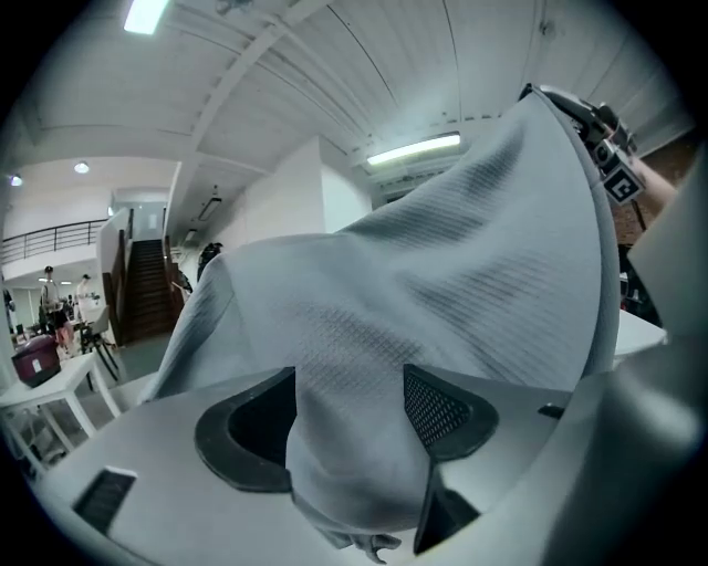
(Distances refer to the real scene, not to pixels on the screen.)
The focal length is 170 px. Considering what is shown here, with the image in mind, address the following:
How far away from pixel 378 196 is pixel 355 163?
1.414 meters

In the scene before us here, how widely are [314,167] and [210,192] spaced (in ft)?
8.117

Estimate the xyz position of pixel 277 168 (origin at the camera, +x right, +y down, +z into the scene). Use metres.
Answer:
(-1.197, -1.835, 2.195)

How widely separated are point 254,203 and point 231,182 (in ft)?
2.297

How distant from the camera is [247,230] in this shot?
9.256 ft

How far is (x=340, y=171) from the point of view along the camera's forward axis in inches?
85.79

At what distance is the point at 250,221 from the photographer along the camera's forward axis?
8.935 ft

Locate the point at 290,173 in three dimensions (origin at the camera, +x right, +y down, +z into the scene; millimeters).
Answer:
(-903, -1613, 2067)

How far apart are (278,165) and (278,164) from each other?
20 millimetres

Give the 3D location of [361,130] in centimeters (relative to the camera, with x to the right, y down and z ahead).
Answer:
(11.2, -210.4, 180.6)

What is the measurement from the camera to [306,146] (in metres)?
1.859

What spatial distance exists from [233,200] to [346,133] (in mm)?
2798

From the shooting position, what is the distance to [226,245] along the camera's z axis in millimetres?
3403

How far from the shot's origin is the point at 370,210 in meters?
3.020

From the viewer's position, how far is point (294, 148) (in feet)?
6.451

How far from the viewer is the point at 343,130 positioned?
178.0 cm

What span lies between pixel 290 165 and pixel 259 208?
3.145 ft

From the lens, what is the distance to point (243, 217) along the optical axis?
283.3 cm
